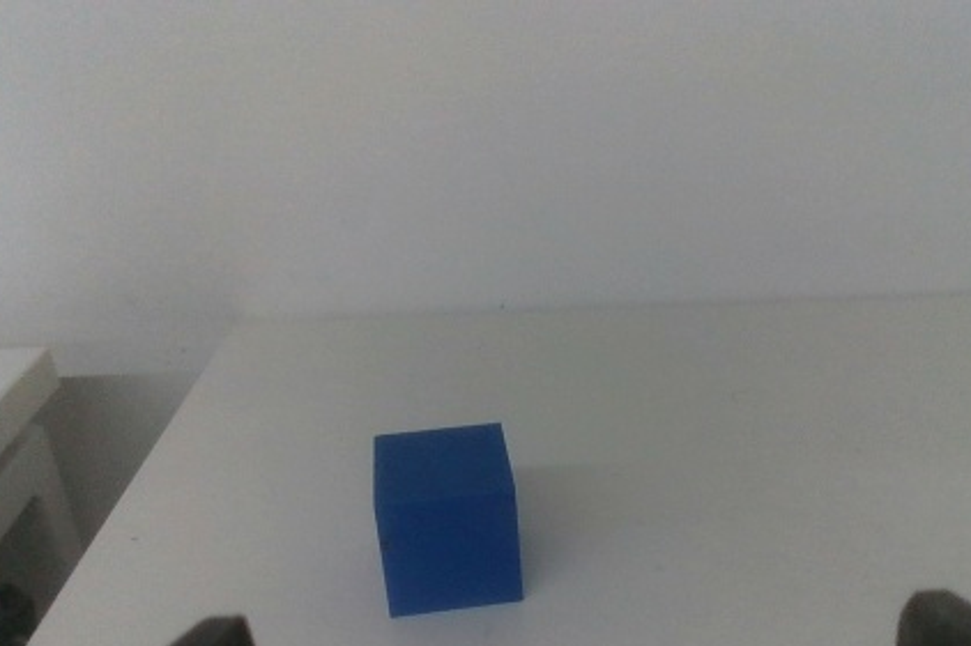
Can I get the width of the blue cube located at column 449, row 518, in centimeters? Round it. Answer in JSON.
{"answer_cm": 5}
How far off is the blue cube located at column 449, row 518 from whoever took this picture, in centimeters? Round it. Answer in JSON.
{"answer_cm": 36}
